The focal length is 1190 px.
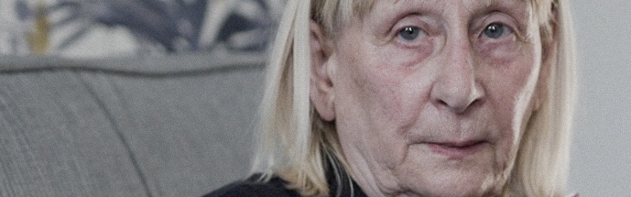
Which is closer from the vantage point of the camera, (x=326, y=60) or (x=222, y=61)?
(x=326, y=60)

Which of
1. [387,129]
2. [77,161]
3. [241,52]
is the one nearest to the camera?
[387,129]

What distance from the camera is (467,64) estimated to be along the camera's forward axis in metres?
1.05

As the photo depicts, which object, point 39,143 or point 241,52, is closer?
point 39,143

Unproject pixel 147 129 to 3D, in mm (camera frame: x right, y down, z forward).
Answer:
(-200, 37, 1411)

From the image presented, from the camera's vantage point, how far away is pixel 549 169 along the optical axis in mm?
1289

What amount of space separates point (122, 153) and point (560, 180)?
48 cm

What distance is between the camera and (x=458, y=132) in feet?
3.46

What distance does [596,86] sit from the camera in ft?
7.71

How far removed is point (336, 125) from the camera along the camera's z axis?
1.16m

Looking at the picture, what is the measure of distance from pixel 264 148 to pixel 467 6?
27 centimetres

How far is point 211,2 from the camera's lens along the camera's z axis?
2022 mm

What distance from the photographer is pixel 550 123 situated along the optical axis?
128cm

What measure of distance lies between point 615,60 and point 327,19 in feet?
4.30

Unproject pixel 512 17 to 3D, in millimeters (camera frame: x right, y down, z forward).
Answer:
(174, -72, 1092)

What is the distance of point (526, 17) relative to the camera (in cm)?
111

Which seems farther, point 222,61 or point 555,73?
point 222,61

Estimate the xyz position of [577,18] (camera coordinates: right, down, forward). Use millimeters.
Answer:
(505, -154, 2389)

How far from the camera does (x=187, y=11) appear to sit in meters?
1.97

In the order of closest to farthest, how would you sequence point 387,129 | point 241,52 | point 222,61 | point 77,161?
1. point 387,129
2. point 77,161
3. point 222,61
4. point 241,52

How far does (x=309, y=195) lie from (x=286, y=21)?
18 centimetres

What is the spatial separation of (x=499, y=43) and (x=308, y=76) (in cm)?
18

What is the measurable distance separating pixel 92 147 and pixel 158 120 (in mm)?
149
